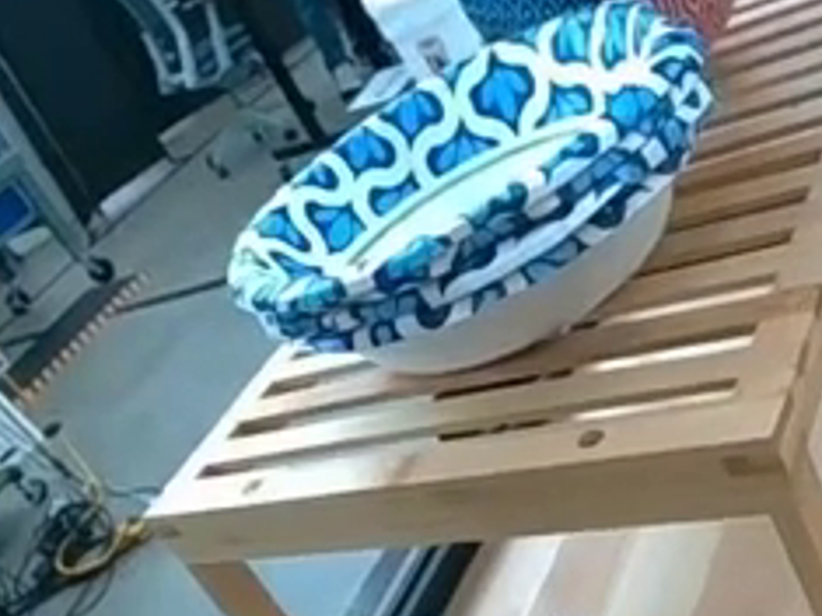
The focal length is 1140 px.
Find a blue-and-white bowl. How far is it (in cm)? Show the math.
Position in the image: (369, 267)
Endpoints: (252, 314), (701, 62)
Span in the image = √((701 − 252)² + (314 − 62)²) = 515 px
Real span ≈ 16.4 cm
Distance from the camera = focal length × real span / span in the image = 1140 × 16.4 / 515 = 36.3 cm
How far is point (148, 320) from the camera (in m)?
4.511
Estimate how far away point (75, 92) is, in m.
5.525
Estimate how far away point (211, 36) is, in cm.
544.9
